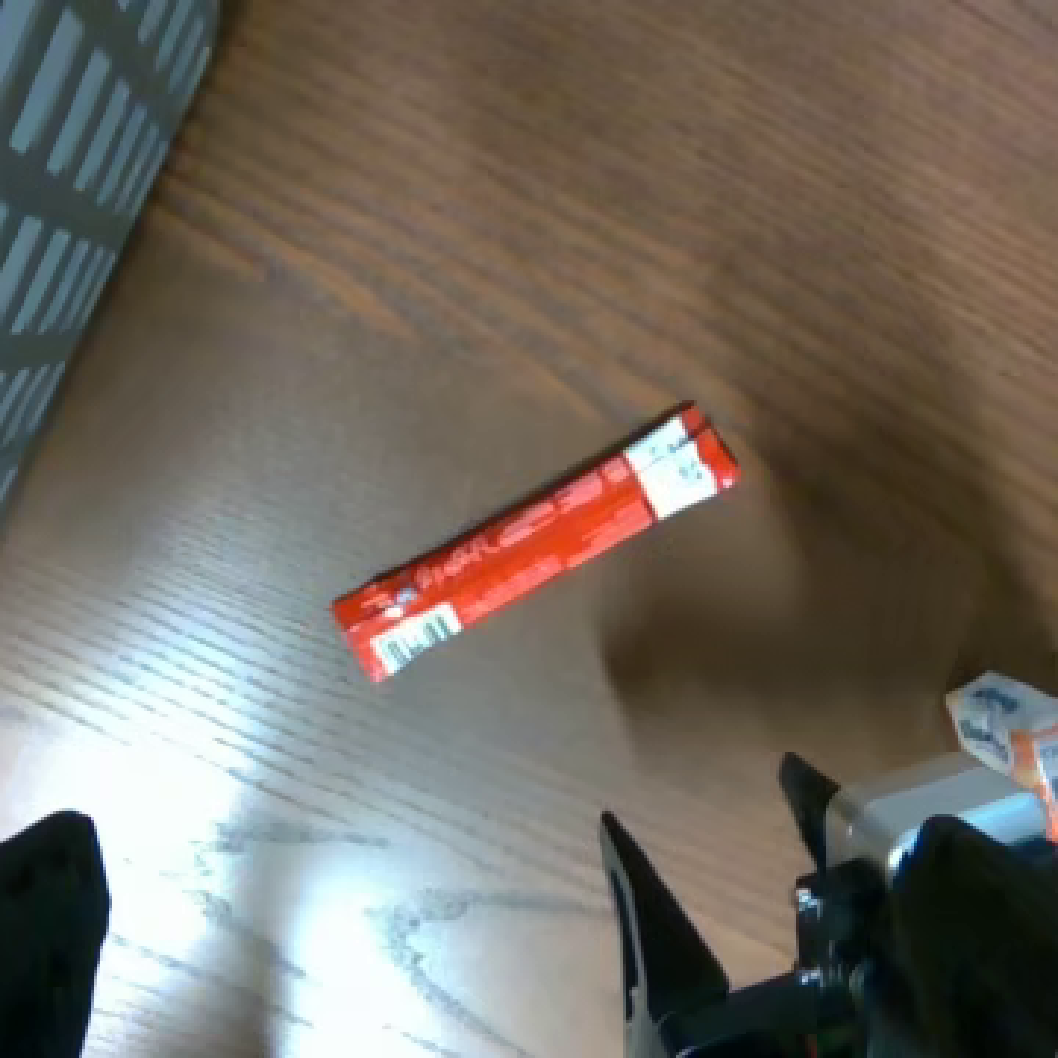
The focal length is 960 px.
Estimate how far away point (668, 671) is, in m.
0.38
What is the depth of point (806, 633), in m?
0.38
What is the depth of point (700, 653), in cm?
37.8
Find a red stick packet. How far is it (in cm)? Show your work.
Location: (668, 468)
Endpoints: (349, 645), (719, 438)
Span in the image = sqrt((719 - 349)^2 + (645 - 438)^2) = 424 px
Actual span ≈ 15.8 cm
Distance from the camera = focal length * actual span / span in the image = 960 * 15.8 / 424 = 35.8 cm
